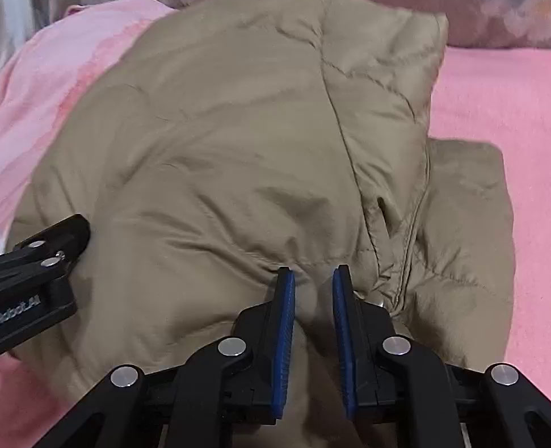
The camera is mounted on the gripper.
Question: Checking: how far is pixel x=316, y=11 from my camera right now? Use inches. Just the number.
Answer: 9.8

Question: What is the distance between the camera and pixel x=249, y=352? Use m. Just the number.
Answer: 0.081

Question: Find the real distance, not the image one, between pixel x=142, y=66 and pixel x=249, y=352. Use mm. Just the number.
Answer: 225

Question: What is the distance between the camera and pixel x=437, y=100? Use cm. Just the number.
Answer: 35.0

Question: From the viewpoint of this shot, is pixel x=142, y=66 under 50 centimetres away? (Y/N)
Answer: Y

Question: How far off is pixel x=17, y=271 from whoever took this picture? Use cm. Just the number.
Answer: 11.2

